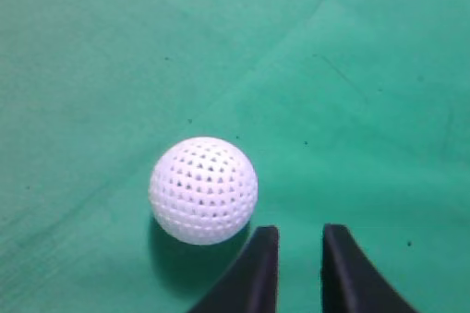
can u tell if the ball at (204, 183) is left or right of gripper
left
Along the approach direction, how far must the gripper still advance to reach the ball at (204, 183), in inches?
about 1.5in
